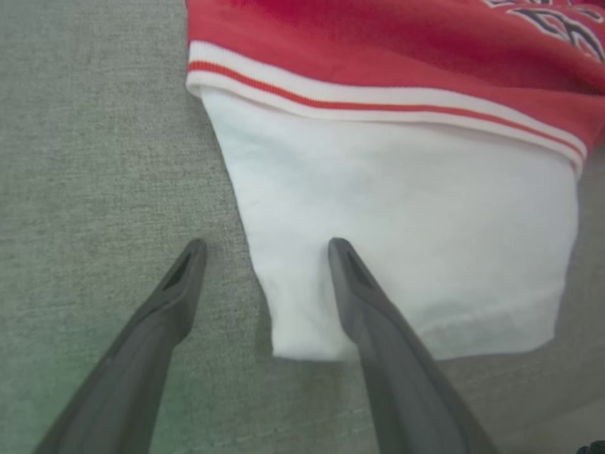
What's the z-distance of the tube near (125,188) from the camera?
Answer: No tube in view, so I can't say.
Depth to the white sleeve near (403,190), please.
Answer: 122 millimeters
